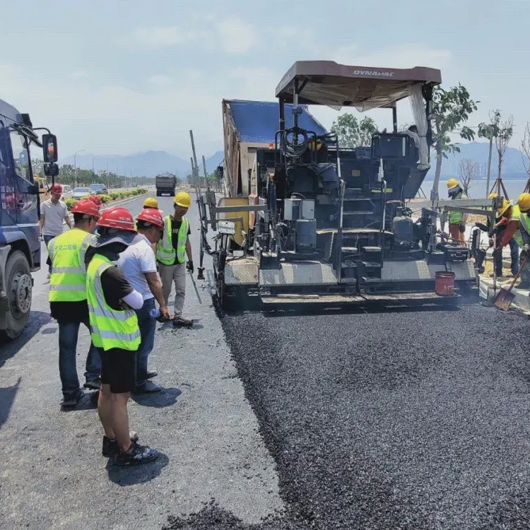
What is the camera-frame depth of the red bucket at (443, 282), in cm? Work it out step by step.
Edge pixels: (445, 271), (445, 296)
Real size across the line of sight ≈ 31.6 cm
Apparent size = 296 - 271 = 25 px
Focal length ≈ 520 px
Distance from the camera = focal length · real size / apparent size = 520 · 31.6 / 25 = 657.3 cm
